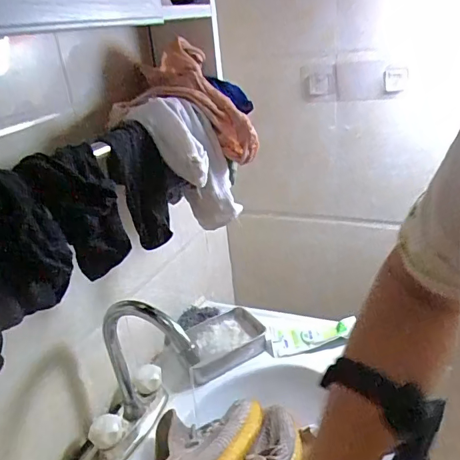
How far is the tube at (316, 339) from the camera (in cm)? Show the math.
Opposite edges: (266, 343), (350, 332)
Physical size ≈ 14.4 cm
Size in pixels = √((350 - 266)² + (343 - 332)²) = 85 px
Focal length ≈ 450 px
Distance = focal length × physical size / size in pixels = 450 × 14.4 / 85 = 76.2 cm
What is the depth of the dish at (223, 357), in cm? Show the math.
Opposite edges: (189, 369), (266, 328)
Physical size ≈ 15.1 cm
Size in pixels = √((266 - 189)² + (369 - 328)²) = 87 px
Distance = focal length × physical size / size in pixels = 450 × 15.1 / 87 = 78.1 cm
